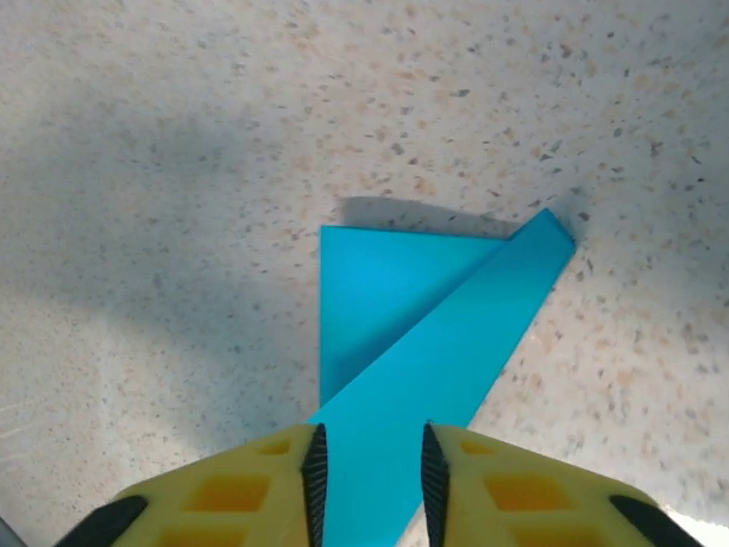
### Which is the closer of the two, the spot at (x=299, y=396) or the spot at (x=679, y=332)?
1) the spot at (x=679, y=332) 2) the spot at (x=299, y=396)
1

### Distance of the spot at (x=340, y=49) relative to the spot at (x=627, y=463)?
1) 0.163 m 2) 0.098 m 3) 0.059 m
1

### I'd like the distance from the camera to the spot at (x=320, y=494).
1) 0.042 m 2) 0.091 m 3) 0.009 m 4) 0.020 m
2

### At what distance from the camera does the spot at (x=340, y=49) appear?
1) 0.169 m 2) 0.114 m
1

### I need to know which is nearer the camera, the spot at (x=627, y=463) or the spot at (x=365, y=113).
1) the spot at (x=365, y=113) 2) the spot at (x=627, y=463)
2

### How far does the spot at (x=671, y=332) lie from the point of view of this shot?
1) 0.538 m 2) 0.251 m 3) 0.117 m 4) 0.055 m
3

